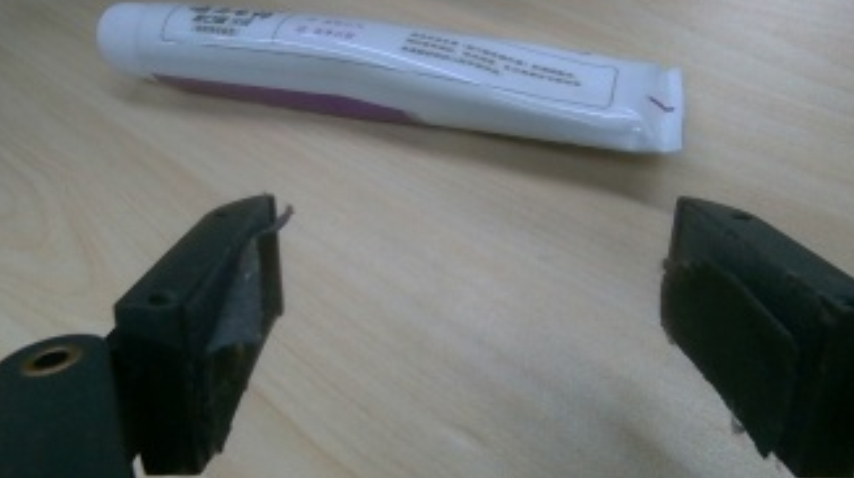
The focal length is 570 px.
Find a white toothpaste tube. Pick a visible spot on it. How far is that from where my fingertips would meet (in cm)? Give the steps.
Where the fingertips would meet: at (464, 223), depth ~ 11.2 cm
White toothpaste tube: at (332, 66), depth ~ 17.5 cm
Forward = object depth - fingertip depth = 17.5 - 11.2 = 6.3 cm
Right of the fingertips ~ -3.5 cm
Down from the fingertips ~ -4.5 cm
Total distance = sqrt(forward**2 + right**2 + down**2) = sqrt(6.3**2 + (-3.5)**2 + (-4.5)**2) = 8.5 cm
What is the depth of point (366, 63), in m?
0.171
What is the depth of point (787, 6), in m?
0.191
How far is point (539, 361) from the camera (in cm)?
13.6
